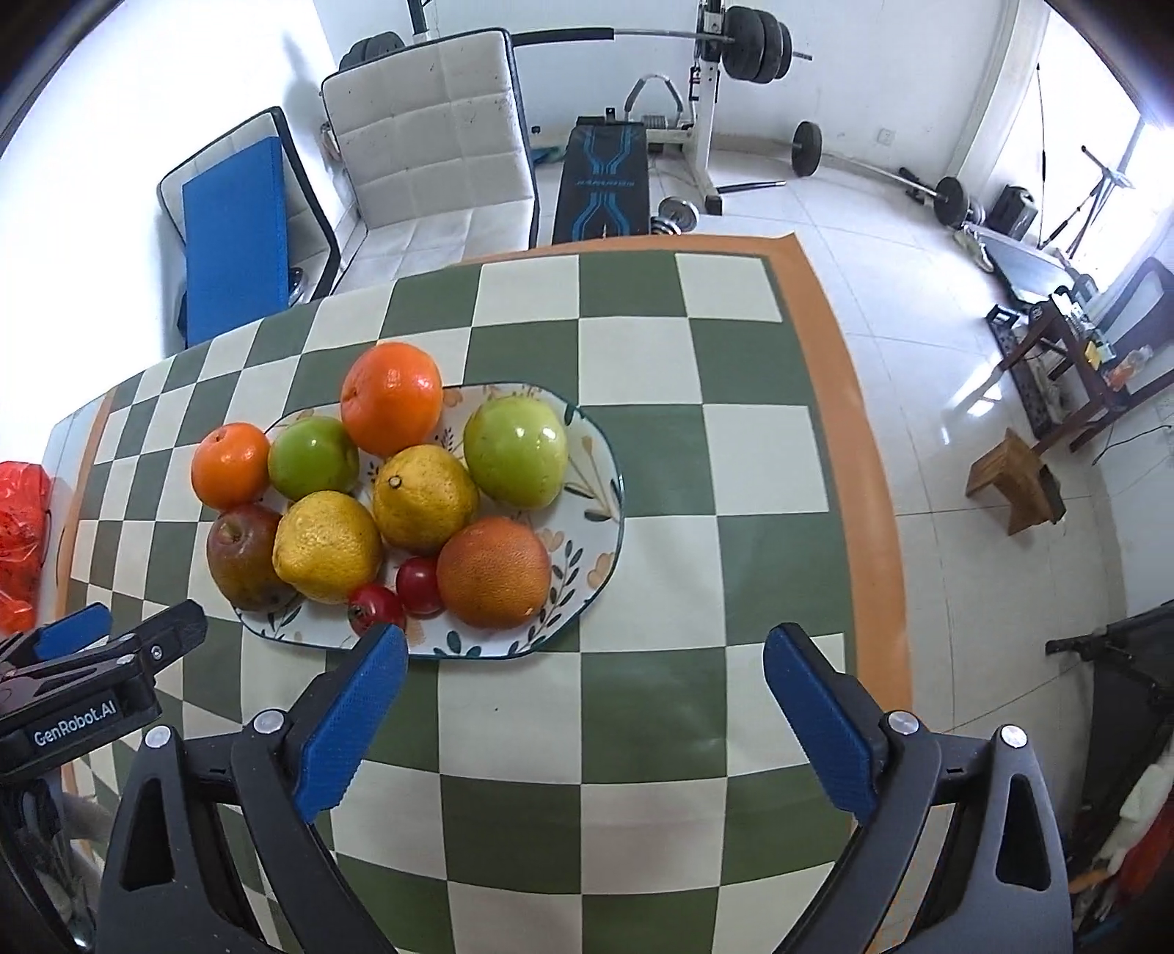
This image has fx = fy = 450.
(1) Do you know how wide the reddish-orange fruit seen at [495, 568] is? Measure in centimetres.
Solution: 5.2 cm.
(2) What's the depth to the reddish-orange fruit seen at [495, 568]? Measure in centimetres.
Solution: 19.1 cm.
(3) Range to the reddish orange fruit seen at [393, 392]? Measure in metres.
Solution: 0.215 m.
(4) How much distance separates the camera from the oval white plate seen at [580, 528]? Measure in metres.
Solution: 0.244 m.
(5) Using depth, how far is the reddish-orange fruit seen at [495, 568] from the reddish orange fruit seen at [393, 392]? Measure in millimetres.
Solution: 106 mm.
